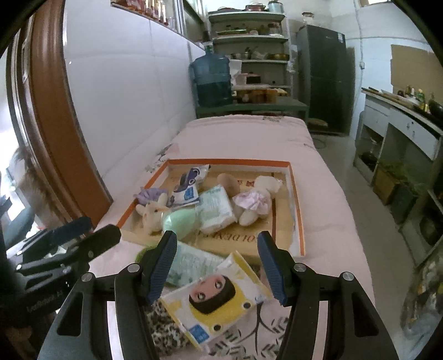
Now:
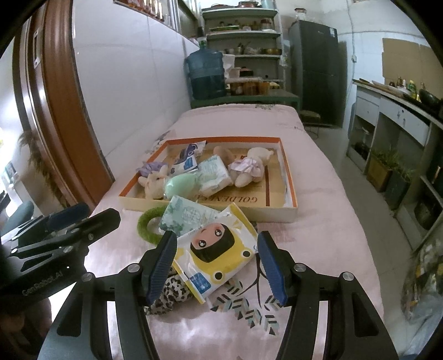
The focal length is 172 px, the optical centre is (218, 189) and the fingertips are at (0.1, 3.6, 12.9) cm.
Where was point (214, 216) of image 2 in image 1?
[215, 267]
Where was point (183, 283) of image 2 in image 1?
[181, 333]
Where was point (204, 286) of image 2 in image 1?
[202, 337]
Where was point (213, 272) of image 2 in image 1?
[212, 324]
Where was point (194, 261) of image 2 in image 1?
[193, 313]
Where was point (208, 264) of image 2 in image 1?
[207, 316]
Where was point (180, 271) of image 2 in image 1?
[179, 323]
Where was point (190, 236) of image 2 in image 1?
[188, 289]
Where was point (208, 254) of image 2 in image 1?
[208, 306]
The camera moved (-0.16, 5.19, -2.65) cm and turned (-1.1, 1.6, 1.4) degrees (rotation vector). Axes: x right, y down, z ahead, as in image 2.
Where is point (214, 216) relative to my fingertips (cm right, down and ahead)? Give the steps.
Same point in image 1: (215, 267)
Lens distortion: too large to triangulate
Depth by eye ≈ 22.4 cm
Right of the camera = (x - centre x) × depth / focal length = (214 - 218) × 22.4 / 172 = -0.5 cm
Down from the camera = (y - centre y) × depth / focal length = (216 - 189) × 22.4 / 172 = 3.5 cm
From the fingertips = (right, down, depth) - fingertips = (-0.5, 3.5, 22.4) - (0.1, 3.6, 12.9) = (-0.6, -0.1, 9.5) cm
Is that point where the fingertips would close? no
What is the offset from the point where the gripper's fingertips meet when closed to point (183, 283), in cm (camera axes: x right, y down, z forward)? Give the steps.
Same point in image 1: (181, 333)
Lens distortion: too large to triangulate
Depth by eye ≈ 16.2 cm
Right of the camera ≈ -3.8 cm
Down from the camera ≈ 10.1 cm
From the fingertips = (right, down, depth) - fingertips = (-3.8, 10.1, 16.2) - (0.1, 3.6, 12.9) = (-3.9, 6.5, 3.3) cm
Is that point where the fingertips would close? no
